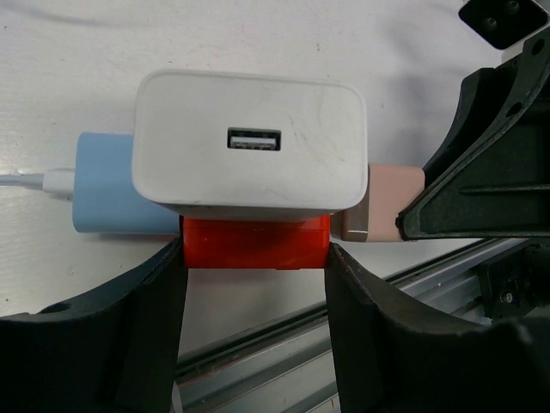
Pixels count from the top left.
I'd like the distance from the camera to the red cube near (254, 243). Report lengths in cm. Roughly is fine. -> Close to 13 centimetres.
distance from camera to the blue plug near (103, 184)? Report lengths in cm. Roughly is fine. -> Approximately 13 centimetres.
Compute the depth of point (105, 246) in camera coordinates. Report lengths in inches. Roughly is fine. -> It's 6 inches away.
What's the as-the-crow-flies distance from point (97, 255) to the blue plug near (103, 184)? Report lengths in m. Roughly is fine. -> About 0.05 metres.
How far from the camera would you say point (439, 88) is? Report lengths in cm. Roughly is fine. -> 34 centimetres from the camera.
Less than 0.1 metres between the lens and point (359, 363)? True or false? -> true
